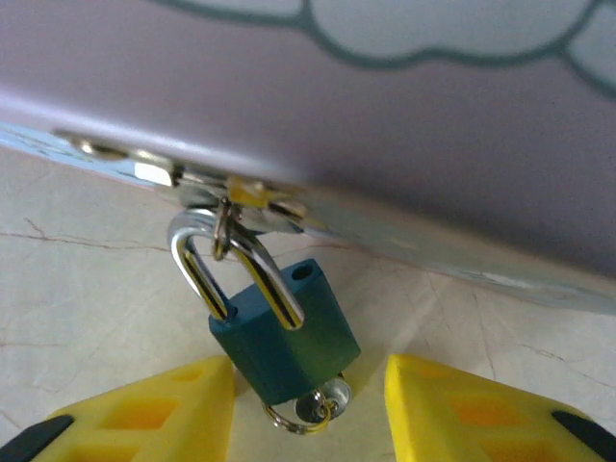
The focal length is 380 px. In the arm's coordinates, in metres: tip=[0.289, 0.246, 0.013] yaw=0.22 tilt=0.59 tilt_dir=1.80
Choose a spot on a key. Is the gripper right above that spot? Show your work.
Key: pixel (332, 397)
Spot straight below the gripper: (309, 374)
Error right in the picture ~ 0.005 m
Error up in the picture ~ -0.005 m
Picture right, in the arm's axes = (cos(yaw), sin(yaw)) = (cos(0.22), sin(0.22)) = (0.976, 0.218)
Picture up, in the arm's axes = (-sin(yaw), cos(yaw)) = (-0.218, 0.976)
Move = error right * picture right + error up * picture up = 0.005 * (0.976, 0.218) + (-0.005) * (-0.218, 0.976) = (0.006, -0.004) m
New position = tip + move = (0.289, 0.246) + (0.006, -0.004) = (0.295, 0.242) m
Distance to move = sqrt(0.006**2 + (-0.004)**2) = 0.007 m
Lined up (within 0.02 m)? 0.007 < 0.02, so yes
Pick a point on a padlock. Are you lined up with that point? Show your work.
Padlock: pixel (289, 337)
Spot straight below the gripper: (309, 374)
Error right in the picture ~ -0.004 m
Error up in the picture ~ 0.011 m
Picture right, in the arm's axes = (cos(yaw), sin(yaw)) = (cos(0.22), sin(0.22)) = (0.976, 0.218)
Picture up, in the arm's axes = (-sin(yaw), cos(yaw)) = (-0.218, 0.976)
Move = error right * picture right + error up * picture up = -0.004 * (0.976, 0.218) + 0.011 * (-0.218, 0.976) = (-0.006, 0.010) m
New position = tip + move = (0.289, 0.246) + (-0.006, 0.010) = (0.283, 0.256) m
Distance to move = sqrt((-0.006)**2 + 0.010**2) = 0.012 m
Lined up (within 0.02 m)? 0.012 < 0.02, so yes
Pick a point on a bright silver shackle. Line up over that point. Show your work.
Bright silver shackle: pixel (192, 260)
Spot straight below the gripper: (309, 374)
Error right in the picture ~ -0.021 m
Error up in the picture ~ 0.026 m
Picture right, in the arm's axes = (cos(yaw), sin(yaw)) = (cos(0.22), sin(0.22)) = (0.976, 0.218)
Picture up, in the arm's axes = (-sin(yaw), cos(yaw)) = (-0.218, 0.976)
Move = error right * picture right + error up * picture up = -0.021 * (0.976, 0.218) + 0.026 * (-0.218, 0.976) = (-0.026, 0.021) m
New position = tip + move = (0.289, 0.246) + (-0.026, 0.021) = (0.263, 0.267) m
Distance to move = sqrt((-0.026)**2 + 0.021**2) = 0.033 m
Lined up before the move (within 0.02 m)? 0.033 >= 0.02, so no
